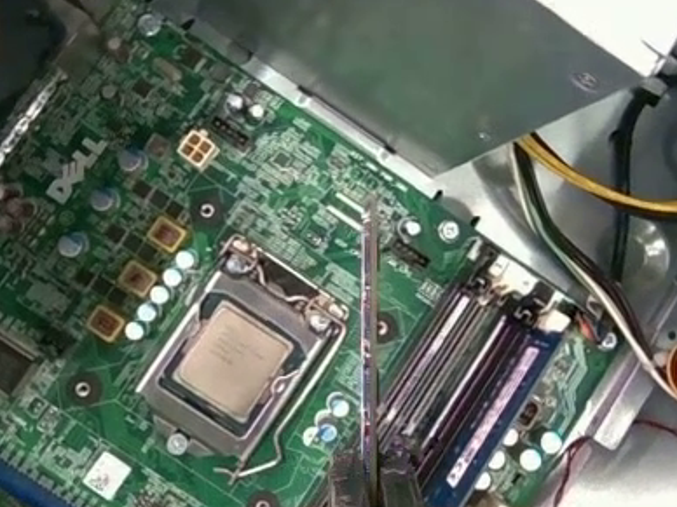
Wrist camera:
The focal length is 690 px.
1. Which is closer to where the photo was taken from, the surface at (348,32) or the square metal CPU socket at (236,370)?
The surface at (348,32).
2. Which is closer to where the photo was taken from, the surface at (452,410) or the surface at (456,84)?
The surface at (456,84).
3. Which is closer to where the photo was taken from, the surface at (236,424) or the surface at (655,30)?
The surface at (655,30).
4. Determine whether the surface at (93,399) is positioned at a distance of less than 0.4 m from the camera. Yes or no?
Yes.
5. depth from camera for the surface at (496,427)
0.234 m.
